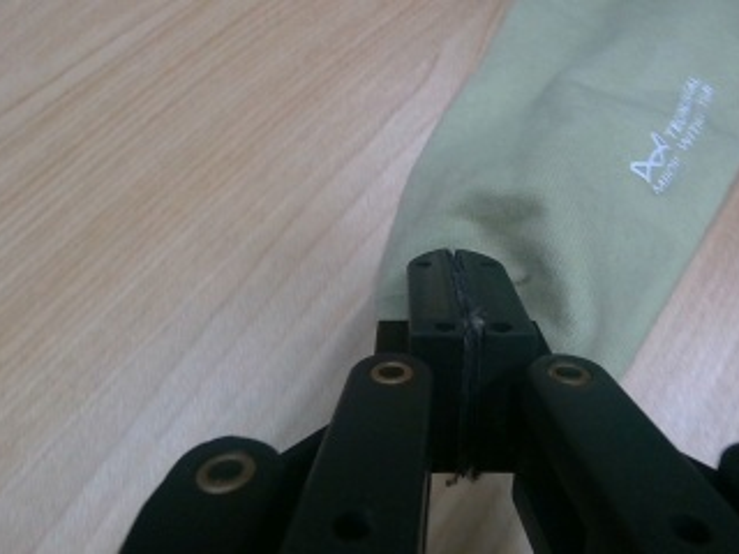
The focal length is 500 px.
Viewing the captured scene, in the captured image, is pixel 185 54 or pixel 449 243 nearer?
pixel 449 243

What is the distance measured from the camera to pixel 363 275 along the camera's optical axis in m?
0.119

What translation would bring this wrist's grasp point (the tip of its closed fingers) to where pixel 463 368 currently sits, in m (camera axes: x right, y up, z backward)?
(-0.003, -0.006, 0.036)

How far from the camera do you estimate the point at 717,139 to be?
11.8 centimetres

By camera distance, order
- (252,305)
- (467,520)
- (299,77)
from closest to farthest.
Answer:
(467,520)
(252,305)
(299,77)

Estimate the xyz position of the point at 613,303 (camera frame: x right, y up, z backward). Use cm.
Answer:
(4.7, -0.5, -9.4)

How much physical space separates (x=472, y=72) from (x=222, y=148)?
0.234ft

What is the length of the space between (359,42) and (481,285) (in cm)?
9.3

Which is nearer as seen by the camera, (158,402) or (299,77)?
(158,402)

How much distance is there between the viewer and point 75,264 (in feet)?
0.419

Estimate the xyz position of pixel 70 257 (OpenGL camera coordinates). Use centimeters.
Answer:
(-7.4, 0.5, -12.9)

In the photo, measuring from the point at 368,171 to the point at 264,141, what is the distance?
3.0 centimetres

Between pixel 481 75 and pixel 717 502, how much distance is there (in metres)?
0.114

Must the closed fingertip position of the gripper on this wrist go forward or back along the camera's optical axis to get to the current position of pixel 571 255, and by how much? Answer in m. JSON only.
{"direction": "back", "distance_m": 0.017}

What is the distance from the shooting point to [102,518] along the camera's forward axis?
0.105 metres

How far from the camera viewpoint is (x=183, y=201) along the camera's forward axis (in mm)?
131

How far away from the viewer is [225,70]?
14.7 cm

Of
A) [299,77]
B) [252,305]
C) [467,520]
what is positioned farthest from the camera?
[299,77]

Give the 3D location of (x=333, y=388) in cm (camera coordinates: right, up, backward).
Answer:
(-0.8, -2.4, -11.0)

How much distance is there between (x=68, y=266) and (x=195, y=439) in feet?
0.183

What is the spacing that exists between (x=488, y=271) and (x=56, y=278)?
0.341 feet

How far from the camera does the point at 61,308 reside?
12.4 centimetres

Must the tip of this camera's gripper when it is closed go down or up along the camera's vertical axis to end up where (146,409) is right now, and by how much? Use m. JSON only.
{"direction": "down", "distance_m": 0.021}

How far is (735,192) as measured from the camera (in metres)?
0.117

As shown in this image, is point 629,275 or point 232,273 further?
point 232,273

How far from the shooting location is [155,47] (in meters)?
0.153

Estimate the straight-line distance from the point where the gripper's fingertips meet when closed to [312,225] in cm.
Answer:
3.9
